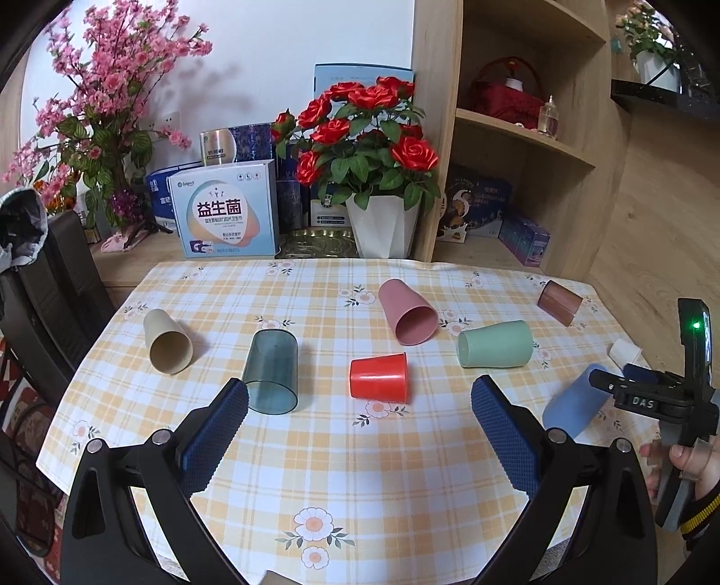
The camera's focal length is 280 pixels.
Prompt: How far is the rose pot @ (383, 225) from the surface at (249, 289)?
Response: approx. 30 cm

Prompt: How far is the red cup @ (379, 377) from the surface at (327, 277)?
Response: approx. 29 cm

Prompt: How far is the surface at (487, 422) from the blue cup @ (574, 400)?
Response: approx. 28 cm

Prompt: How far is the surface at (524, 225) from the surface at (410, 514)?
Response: approx. 79 cm

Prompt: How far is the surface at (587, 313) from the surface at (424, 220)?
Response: approx. 47 cm

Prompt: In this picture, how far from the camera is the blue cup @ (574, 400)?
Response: approx. 25 cm

